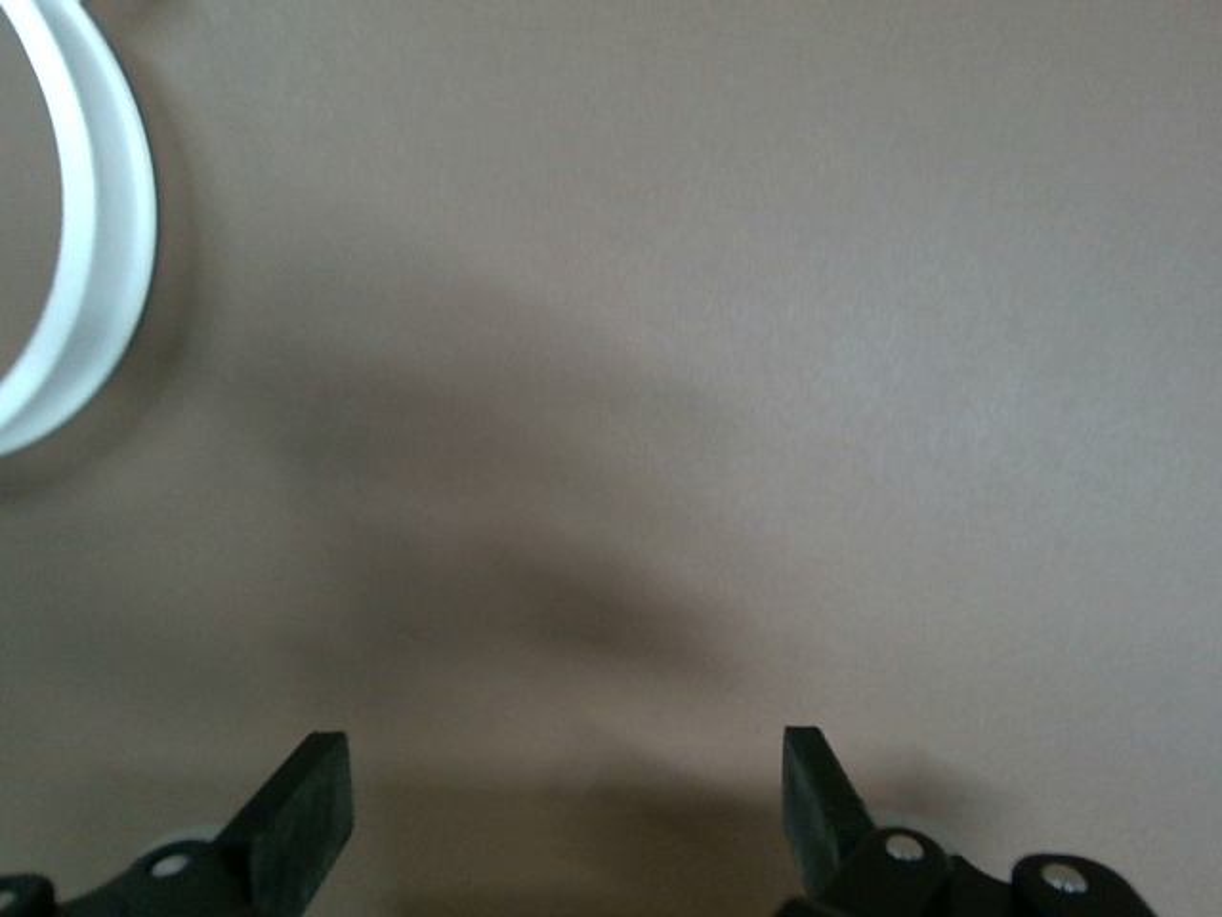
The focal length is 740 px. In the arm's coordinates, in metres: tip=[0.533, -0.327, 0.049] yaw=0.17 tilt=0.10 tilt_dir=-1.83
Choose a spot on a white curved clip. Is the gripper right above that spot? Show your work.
White curved clip: at (107, 224)
Spot straight below the gripper: (589, 644)
Error right in the picture ≈ -0.123 m
Error up in the picture ≈ 0.121 m
Picture right, in the arm's axes = (cos(yaw), sin(yaw)) = (cos(0.17), sin(0.17)) = (0.986, 0.169)
Picture up, in the arm's axes = (-sin(yaw), cos(yaw)) = (-0.169, 0.986)
Move = error right × picture right + error up × picture up = -0.123 × (0.986, 0.169) + 0.121 × (-0.169, 0.986) = (-0.142, 0.099) m
New position = tip + move = (0.533, -0.327) + (-0.142, 0.099) = (0.391, -0.228) m
Length of the move = √((-0.142)² + 0.099²) = 0.173 m
Lined up (within 0.02 m)? 0.173 ≥ 0.02, so no
